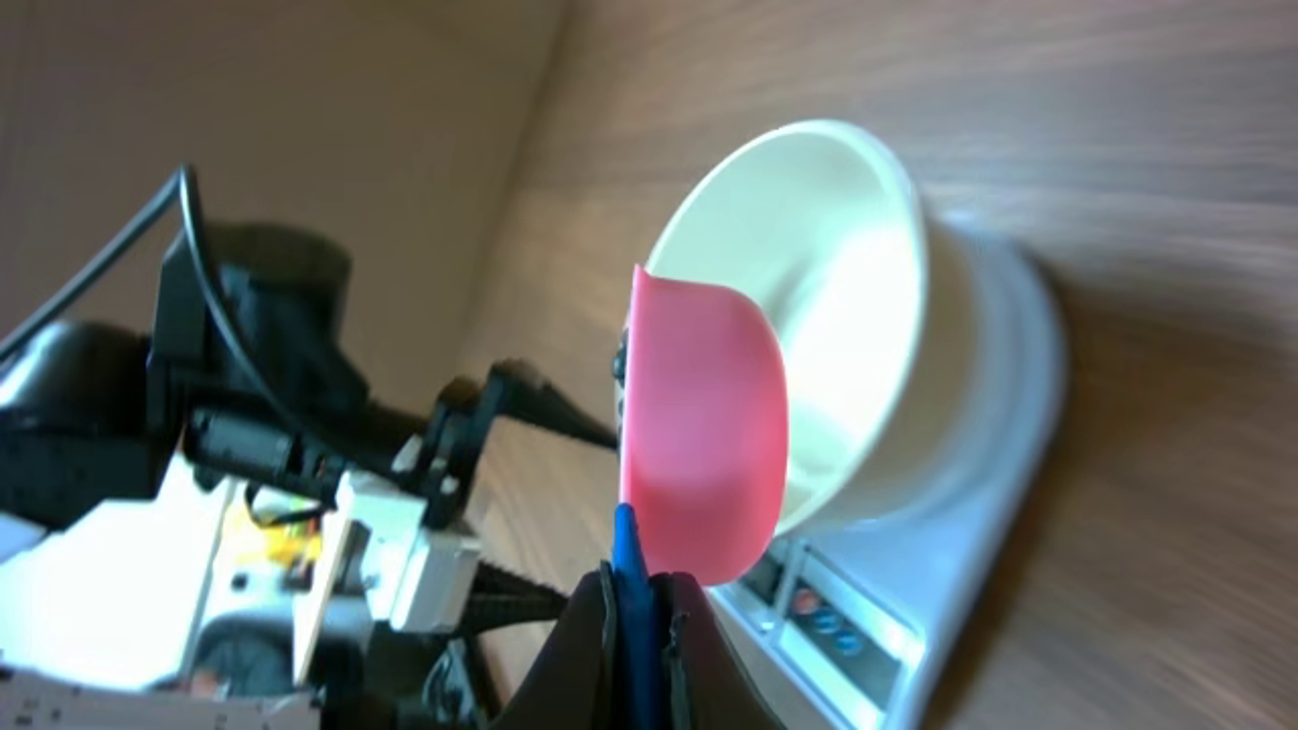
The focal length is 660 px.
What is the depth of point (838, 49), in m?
0.40
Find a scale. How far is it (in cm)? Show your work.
Location: (848, 605)
Endpoints: (797, 686), (1040, 283)
Span in pixels = √((1040 − 797)² + (686 − 283)²) = 471 px
Real span ≈ 20.2 cm
Distance = focal length × real span ÷ span in pixels = 660 × 20.2 ÷ 471 = 28.3 cm
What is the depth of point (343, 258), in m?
0.30
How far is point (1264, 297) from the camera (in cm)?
20.3
